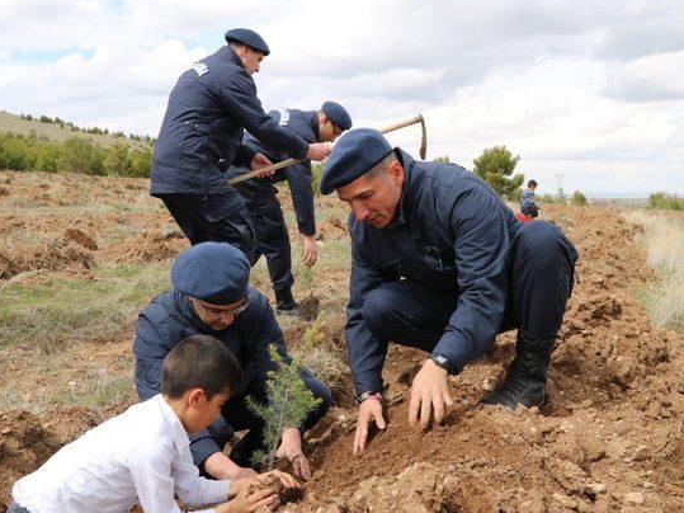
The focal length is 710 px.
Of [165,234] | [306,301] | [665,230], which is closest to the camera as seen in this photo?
[306,301]

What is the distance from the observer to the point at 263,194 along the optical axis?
18.9 ft

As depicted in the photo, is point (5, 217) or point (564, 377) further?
point (5, 217)

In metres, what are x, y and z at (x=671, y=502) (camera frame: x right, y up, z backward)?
(1.15, -0.86, -2.50)

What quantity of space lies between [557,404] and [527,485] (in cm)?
119

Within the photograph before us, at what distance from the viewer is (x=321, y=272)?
7969 millimetres

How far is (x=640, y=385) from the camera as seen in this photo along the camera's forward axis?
3.71m

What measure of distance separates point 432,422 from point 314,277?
4780 mm

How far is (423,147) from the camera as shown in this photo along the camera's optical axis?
5734mm

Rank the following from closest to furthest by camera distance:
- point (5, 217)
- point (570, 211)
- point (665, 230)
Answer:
point (5, 217)
point (665, 230)
point (570, 211)

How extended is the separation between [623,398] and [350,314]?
1.46 metres

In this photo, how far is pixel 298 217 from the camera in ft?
19.1

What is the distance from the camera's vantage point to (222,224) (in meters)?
4.46

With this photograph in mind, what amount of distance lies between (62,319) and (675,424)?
15.2ft

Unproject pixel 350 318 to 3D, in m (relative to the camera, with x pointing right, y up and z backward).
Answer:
(0.04, -0.30, -3.48)

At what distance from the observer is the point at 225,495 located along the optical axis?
2.64 meters

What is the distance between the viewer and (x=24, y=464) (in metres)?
3.17

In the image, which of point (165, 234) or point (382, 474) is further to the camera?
point (165, 234)

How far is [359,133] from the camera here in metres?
2.88

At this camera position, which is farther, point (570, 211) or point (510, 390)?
point (570, 211)

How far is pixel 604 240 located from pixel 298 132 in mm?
6891

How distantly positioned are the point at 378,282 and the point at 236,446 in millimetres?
1076

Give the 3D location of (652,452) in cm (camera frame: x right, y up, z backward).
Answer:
(121, -77, -279)
